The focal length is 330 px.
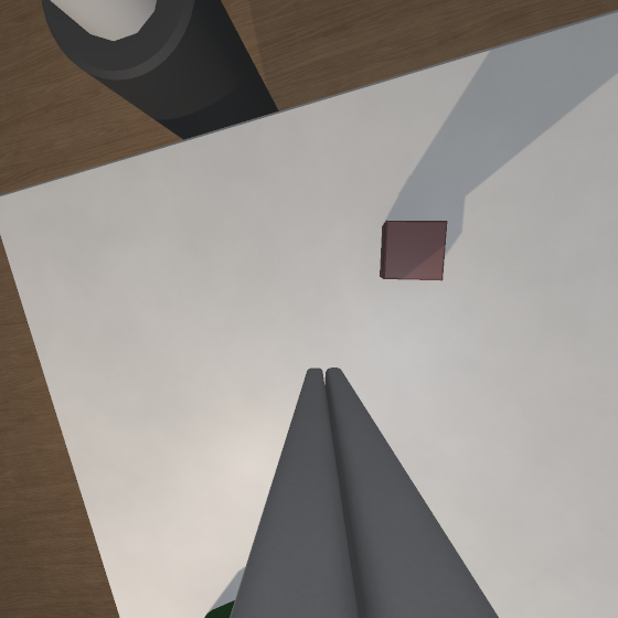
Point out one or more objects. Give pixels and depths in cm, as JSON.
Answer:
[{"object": "cube", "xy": [413, 249], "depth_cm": 16.1}]

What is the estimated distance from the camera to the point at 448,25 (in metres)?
0.720

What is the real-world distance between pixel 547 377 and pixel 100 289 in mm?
281

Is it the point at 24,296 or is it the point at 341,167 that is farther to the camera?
the point at 24,296

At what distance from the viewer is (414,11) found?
726 mm

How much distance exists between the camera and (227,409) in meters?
0.219

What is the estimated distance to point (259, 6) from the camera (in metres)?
0.769

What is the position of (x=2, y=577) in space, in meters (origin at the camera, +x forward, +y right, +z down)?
(1.149, -1.065, 0.935)

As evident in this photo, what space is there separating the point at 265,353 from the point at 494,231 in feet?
0.494

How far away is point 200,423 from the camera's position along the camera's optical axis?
224 mm

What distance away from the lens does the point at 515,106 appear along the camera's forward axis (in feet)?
0.560

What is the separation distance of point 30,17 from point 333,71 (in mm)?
804

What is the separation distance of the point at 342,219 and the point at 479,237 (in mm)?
76

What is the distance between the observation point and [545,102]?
16.9 cm

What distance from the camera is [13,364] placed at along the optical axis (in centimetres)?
101.3

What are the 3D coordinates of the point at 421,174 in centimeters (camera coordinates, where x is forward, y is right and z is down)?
(18.2, 6.2, -7.4)

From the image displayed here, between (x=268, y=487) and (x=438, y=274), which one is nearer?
(x=438, y=274)

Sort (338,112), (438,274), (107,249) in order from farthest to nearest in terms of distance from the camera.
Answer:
(107,249) > (338,112) > (438,274)
